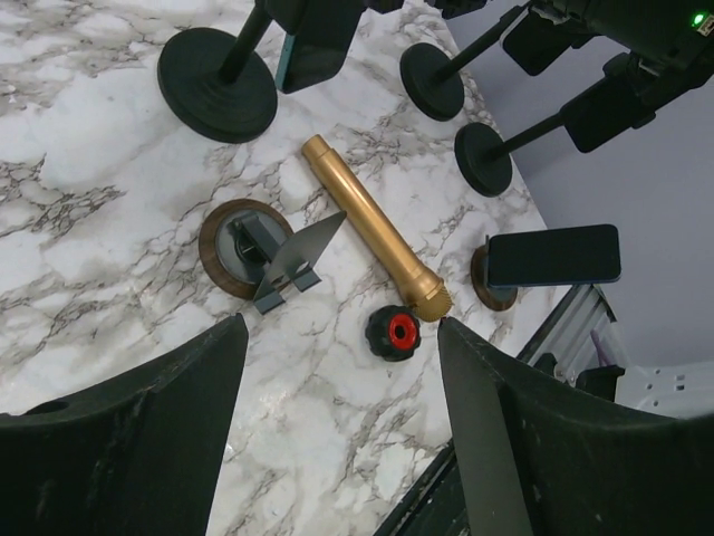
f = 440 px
9 centimeters of clearance, enough for the phone at x=578, y=256?
=> yes
